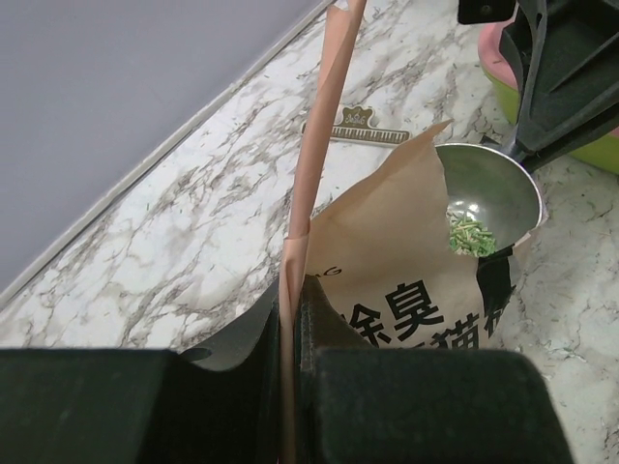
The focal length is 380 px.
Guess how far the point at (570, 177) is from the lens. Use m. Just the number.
0.354
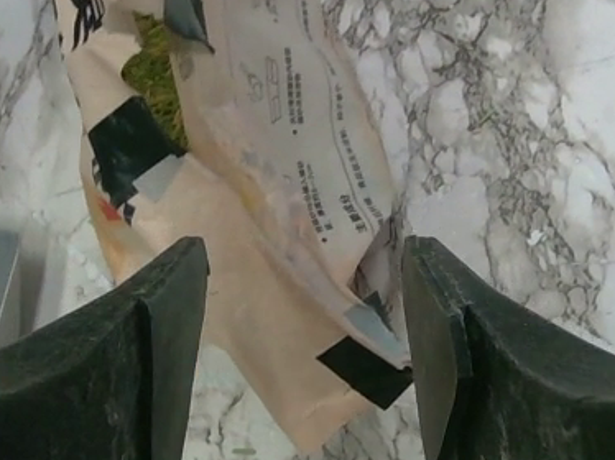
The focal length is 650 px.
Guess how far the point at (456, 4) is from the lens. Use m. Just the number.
0.367
